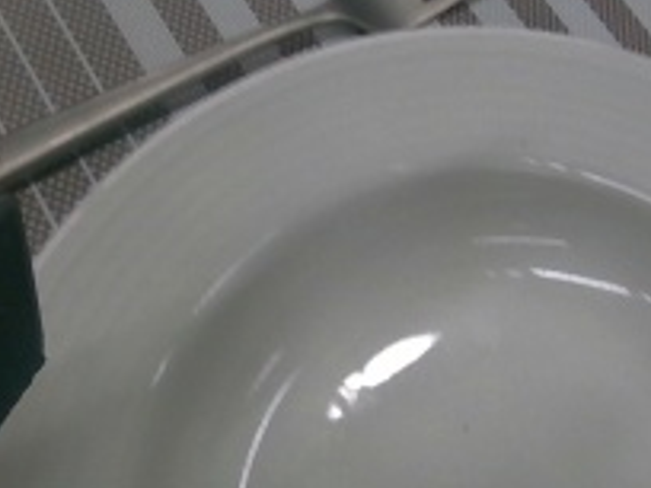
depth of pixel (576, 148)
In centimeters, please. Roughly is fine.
approx. 15 centimeters
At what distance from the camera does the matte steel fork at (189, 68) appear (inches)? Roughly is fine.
approx. 7 inches
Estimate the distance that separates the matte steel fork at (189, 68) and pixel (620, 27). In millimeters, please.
approx. 124 millimeters
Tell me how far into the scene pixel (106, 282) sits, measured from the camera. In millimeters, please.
approx. 127 millimeters
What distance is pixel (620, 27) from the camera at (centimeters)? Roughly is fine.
approx. 20 centimeters
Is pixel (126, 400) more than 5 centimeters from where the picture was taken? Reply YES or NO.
YES
